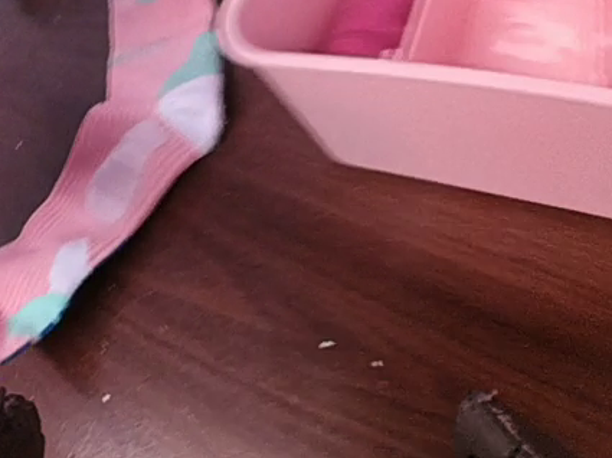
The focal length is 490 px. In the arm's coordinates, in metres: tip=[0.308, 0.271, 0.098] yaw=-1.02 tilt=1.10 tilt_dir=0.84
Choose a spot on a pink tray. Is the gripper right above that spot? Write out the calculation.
Pink tray: at (573, 123)
Spot straight below the gripper: (360, 437)
Gap right in the picture ≈ 0.088 m
Gap up in the picture ≈ 0.061 m
Picture right, in the arm's axes = (cos(yaw), sin(yaw)) = (cos(-1.02), sin(-1.02)) = (0.523, -0.852)
Picture up, in the arm's axes = (-sin(yaw), cos(yaw)) = (0.852, 0.523)
Move = gap right * picture right + gap up * picture up = 0.088 * (0.523, -0.852) + 0.061 * (0.852, 0.523) = (0.098, -0.043) m
Target = tip + move = (0.308, 0.271) + (0.098, -0.043) = (0.406, 0.228) m
Length of the move = sqrt(0.098^2 + (-0.043)^2) = 0.107 m
Lined up (within 0.02 m)? 0.107 >= 0.02, so no
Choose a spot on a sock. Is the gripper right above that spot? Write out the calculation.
Sock: at (159, 120)
Spot straight below the gripper: (360, 437)
Gap right in the picture ≈ -0.089 m
Gap up in the picture ≈ 0.170 m
Picture right, in the arm's axes = (cos(yaw), sin(yaw)) = (cos(-1.02), sin(-1.02)) = (0.523, -0.852)
Picture up, in the arm's axes = (-sin(yaw), cos(yaw)) = (0.852, 0.523)
Move = gap right * picture right + gap up * picture up = -0.089 * (0.523, -0.852) + 0.170 * (0.852, 0.523) = (0.098, 0.165) m
Target = tip + move = (0.308, 0.271) + (0.098, 0.165) = (0.406, 0.436) m
Length of the move = sqrt(0.098^2 + 0.165^2) = 0.192 m
Lined up (within 0.02 m)? 0.192 >= 0.02, so no
